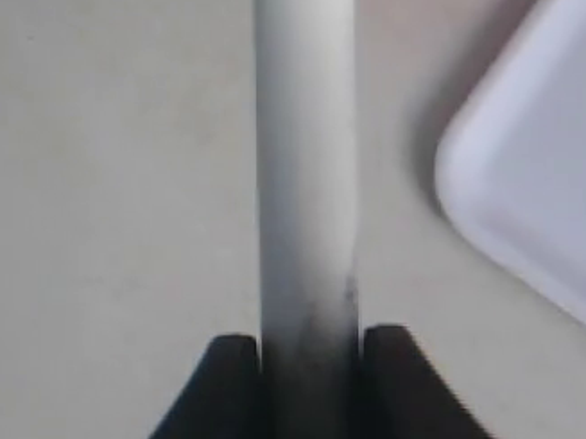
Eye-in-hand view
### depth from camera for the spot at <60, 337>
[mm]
318 mm

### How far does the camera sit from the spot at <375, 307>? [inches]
12.3 in

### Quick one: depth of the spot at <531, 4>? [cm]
33.0 cm

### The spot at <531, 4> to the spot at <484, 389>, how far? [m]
0.143 m

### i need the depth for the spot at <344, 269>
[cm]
10.7 cm

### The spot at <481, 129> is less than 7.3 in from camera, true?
no

